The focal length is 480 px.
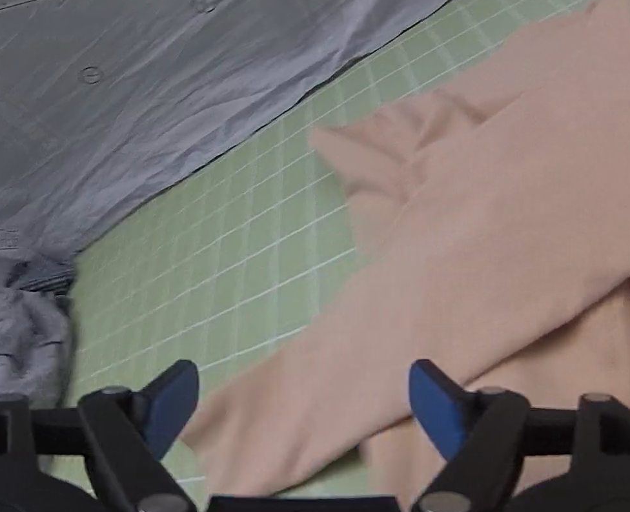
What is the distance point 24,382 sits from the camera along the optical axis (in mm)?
480

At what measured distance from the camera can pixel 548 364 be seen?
196mm

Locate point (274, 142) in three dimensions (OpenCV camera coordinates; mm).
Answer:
(-44, -122, 508)

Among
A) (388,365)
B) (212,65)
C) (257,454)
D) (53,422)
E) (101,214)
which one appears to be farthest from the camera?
(101,214)

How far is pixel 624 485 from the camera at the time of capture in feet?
0.171

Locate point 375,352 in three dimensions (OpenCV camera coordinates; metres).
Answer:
(0.033, 0.053, 0.256)

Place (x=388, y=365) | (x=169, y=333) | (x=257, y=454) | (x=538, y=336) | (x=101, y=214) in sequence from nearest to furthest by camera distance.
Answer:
(x=538, y=336), (x=388, y=365), (x=257, y=454), (x=169, y=333), (x=101, y=214)

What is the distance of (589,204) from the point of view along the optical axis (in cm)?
20.1

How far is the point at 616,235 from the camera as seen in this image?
0.614 feet

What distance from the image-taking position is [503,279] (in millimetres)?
219

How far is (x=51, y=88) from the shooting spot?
0.544 metres

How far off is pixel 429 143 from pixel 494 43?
0.142 metres

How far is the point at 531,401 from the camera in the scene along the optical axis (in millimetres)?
188

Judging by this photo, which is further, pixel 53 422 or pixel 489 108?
pixel 489 108

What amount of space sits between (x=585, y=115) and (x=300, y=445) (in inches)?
9.84

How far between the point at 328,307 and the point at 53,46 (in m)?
0.480

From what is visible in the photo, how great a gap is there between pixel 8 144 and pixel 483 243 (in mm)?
680

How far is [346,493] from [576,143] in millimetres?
222

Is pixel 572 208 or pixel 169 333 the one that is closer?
pixel 572 208

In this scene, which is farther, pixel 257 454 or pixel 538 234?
pixel 257 454

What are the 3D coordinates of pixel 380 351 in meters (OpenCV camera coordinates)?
(0.035, 0.051, 0.254)

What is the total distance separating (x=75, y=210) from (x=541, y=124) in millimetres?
702

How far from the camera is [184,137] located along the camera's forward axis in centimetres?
60.5
